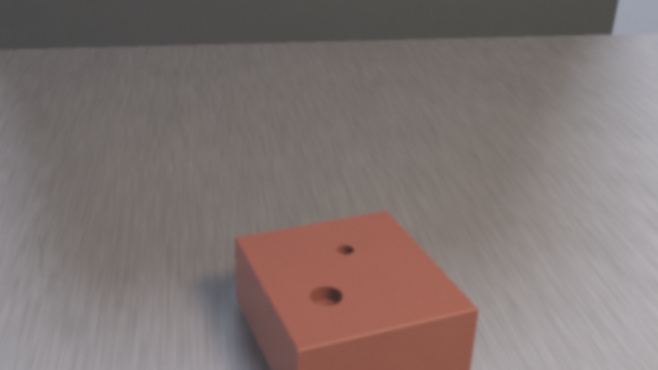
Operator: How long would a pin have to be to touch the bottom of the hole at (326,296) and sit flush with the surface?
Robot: 5mm
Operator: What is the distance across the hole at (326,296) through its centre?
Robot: 10mm
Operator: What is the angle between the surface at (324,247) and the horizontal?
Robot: 0°
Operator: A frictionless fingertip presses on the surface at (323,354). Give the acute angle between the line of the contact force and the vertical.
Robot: 89°
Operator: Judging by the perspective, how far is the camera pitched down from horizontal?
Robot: 27°
